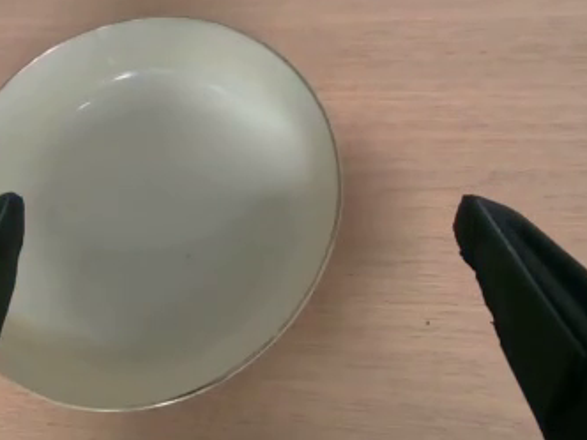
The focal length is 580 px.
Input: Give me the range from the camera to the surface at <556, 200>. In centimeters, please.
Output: 20.4 cm
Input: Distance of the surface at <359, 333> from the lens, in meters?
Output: 0.188 m
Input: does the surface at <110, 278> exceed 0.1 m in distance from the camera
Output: yes
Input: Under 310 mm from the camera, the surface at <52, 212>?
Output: yes
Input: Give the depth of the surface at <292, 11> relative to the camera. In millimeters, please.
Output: 243 mm
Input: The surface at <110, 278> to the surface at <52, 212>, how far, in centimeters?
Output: 3.7 cm
